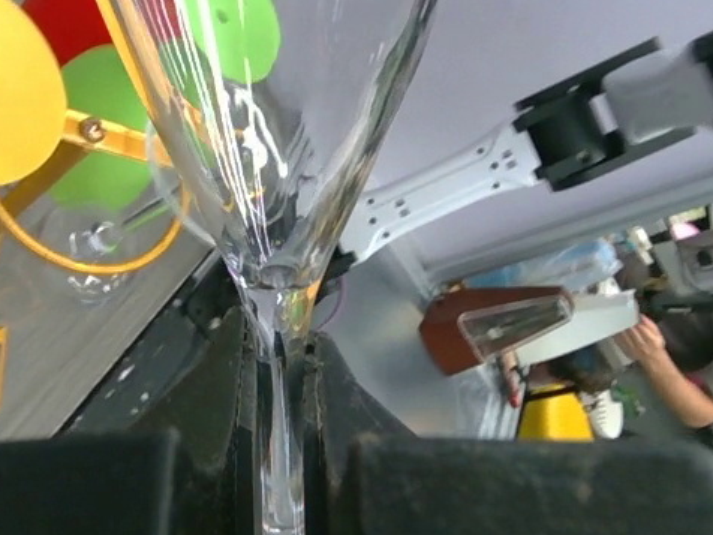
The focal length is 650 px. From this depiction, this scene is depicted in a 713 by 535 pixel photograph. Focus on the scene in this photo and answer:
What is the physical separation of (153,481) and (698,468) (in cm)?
3.0

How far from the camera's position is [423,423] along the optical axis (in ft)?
2.970

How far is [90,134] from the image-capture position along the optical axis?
8.75 inches

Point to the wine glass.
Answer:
[267,117]

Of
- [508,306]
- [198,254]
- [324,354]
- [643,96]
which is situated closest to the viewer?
[324,354]

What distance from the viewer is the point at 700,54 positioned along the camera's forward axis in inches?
15.80

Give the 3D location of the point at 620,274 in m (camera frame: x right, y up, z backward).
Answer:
(0.424, -0.012, -1.081)

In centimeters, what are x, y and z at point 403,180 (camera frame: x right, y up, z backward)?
(4.3, 8.2, -61.3)

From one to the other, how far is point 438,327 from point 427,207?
37.5cm

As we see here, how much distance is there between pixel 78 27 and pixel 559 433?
1.970 m

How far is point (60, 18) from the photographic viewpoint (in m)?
0.363

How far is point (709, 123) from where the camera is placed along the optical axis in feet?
1.410

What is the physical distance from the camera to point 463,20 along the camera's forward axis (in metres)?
0.776

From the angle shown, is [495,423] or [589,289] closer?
[589,289]

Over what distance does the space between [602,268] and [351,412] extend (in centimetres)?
93.9

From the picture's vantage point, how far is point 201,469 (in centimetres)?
4.2

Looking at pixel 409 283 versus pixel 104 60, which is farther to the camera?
pixel 409 283

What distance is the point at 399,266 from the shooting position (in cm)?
97.5
